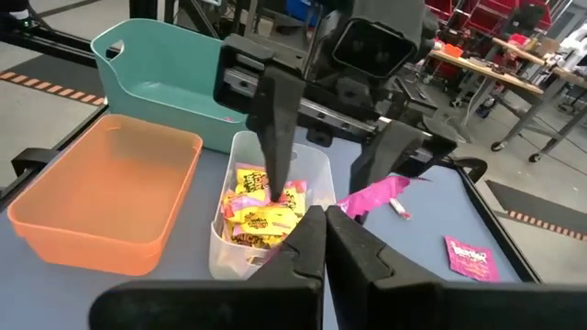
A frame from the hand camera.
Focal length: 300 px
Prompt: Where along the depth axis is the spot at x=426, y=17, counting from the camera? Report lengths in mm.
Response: 183

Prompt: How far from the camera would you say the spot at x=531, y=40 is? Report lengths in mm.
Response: 3409

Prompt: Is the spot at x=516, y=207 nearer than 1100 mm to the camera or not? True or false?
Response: False.

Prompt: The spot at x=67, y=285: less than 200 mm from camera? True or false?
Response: False.

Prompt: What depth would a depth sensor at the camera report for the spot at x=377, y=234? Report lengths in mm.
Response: 468

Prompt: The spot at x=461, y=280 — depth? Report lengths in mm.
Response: 448

